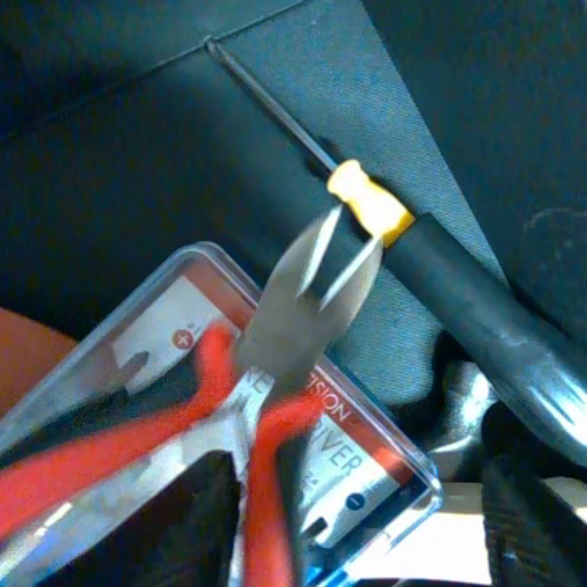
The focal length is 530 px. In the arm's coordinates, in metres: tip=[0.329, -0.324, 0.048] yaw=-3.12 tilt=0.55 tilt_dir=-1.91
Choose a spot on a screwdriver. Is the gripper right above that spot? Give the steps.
Screwdriver: pixel (547, 380)
Going straight down, the gripper lands at: (338, 450)
Error right in the picture ≈ 0.050 m
Error up in the picture ≈ 0.015 m
Picture right, in the arm's axes = (cos(yaw), sin(yaw)) = (cos(-3.12), sin(-3.12)) = (-1.000, -0.022)
Picture up, in the arm's axes = (-sin(yaw), cos(yaw)) = (0.022, -1.000)
Move = error right × picture right + error up × picture up = 0.050 × (-1.000, -0.022) + 0.015 × (0.022, -1.000) = (-0.050, -0.016) m
Target = tip + move = (0.329, -0.324) + (-0.050, -0.016) = (0.279, -0.340) m
Length of the move = √((-0.050)² + (-0.016)²) = 0.052 m
Lined up (within 0.02 m)? 0.052 ≥ 0.02, so no
